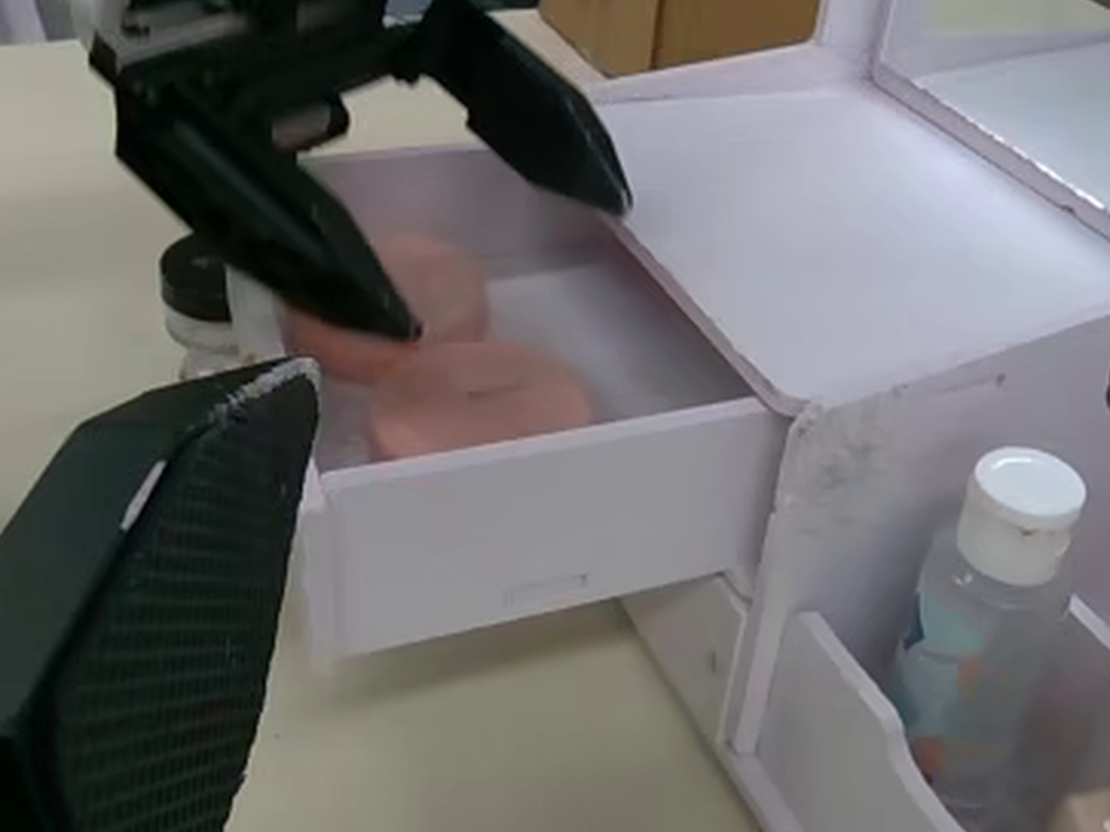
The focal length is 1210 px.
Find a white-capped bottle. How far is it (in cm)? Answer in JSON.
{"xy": [976, 646], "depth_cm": 24.9}
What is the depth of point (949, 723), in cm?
25.8
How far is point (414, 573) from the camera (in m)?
0.238
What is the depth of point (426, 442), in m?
0.275
